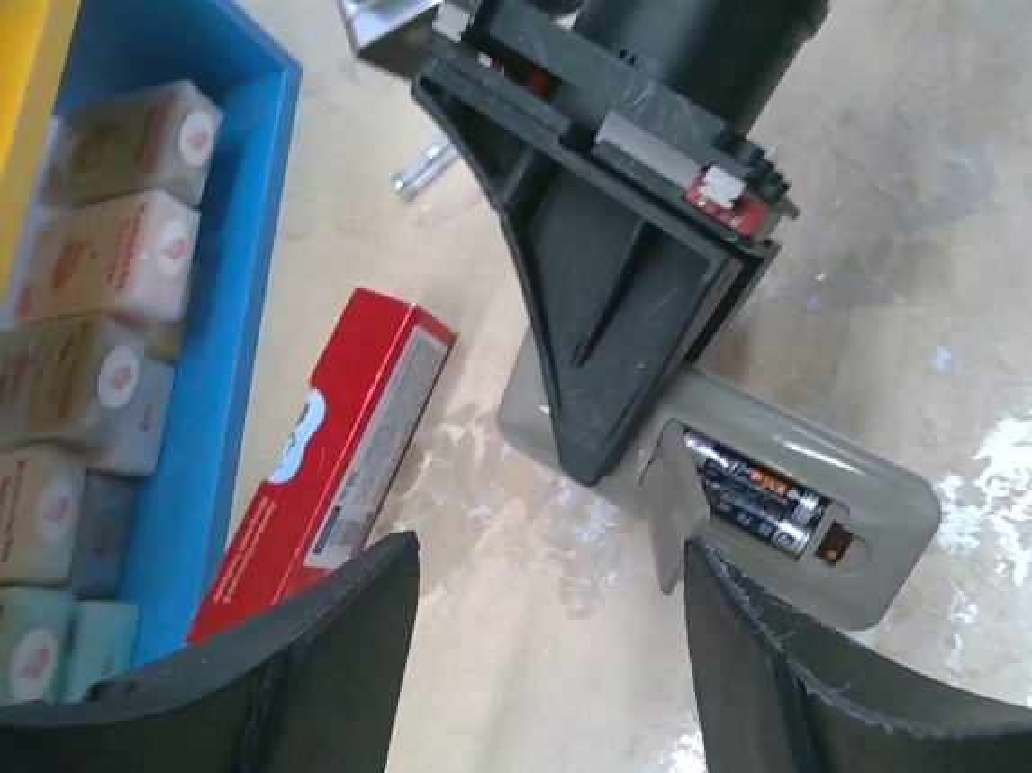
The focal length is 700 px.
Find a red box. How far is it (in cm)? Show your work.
Pixel: (334, 460)
Edges: (277, 461), (379, 510)
Span in pixels = sqrt((379 - 277)**2 + (510 - 461)**2) = 113 px
True span ~ 5.2 cm
Distance from the camera = focal length * true span / span in pixels = 700 * 5.2 / 113 = 32.2 cm
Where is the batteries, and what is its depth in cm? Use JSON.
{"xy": [766, 501], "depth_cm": 18.8}
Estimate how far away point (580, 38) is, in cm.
16.4
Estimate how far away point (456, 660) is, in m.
0.32
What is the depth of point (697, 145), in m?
0.16
